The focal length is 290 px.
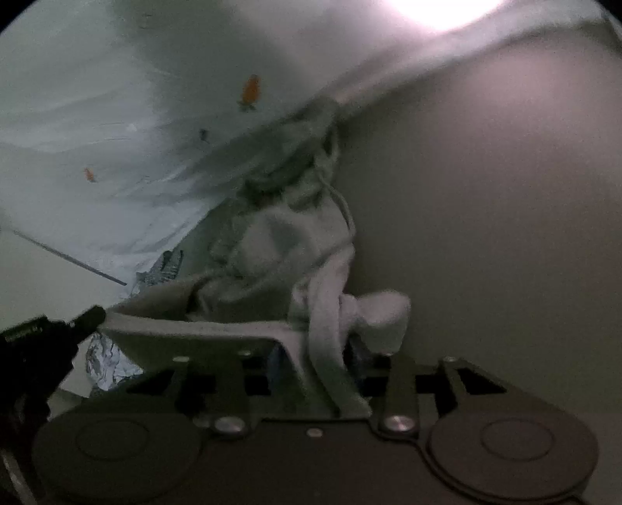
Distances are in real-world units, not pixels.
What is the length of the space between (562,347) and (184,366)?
0.213m

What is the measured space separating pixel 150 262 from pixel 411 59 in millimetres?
730

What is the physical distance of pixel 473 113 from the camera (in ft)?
0.933

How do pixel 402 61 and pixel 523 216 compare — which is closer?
pixel 523 216

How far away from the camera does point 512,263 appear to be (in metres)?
0.188

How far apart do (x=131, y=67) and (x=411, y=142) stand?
43.2cm

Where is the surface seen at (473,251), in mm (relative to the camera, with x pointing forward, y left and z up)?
(216, -128, 15)

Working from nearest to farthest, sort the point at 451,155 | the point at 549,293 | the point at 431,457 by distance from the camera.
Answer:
the point at 431,457
the point at 549,293
the point at 451,155

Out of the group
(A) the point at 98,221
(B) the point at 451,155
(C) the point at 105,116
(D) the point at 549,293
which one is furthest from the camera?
(A) the point at 98,221

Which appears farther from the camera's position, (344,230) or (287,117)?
(287,117)

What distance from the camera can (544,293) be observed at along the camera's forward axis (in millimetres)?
162

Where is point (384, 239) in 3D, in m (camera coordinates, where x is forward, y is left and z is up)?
(0.282, -0.066, 0.030)

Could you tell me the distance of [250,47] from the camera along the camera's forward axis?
29.3 centimetres

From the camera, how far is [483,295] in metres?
0.195

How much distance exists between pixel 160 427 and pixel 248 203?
1.455 feet

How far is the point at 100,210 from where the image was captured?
512mm

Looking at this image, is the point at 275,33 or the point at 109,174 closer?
the point at 275,33

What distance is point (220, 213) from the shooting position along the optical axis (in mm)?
562

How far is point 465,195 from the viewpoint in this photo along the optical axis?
0.802ft

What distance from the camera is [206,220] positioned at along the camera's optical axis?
23.67 inches

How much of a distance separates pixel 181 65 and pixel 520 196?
45.0 cm

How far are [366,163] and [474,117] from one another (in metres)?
0.158

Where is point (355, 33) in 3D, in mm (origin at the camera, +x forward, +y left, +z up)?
(281, -47, 306)
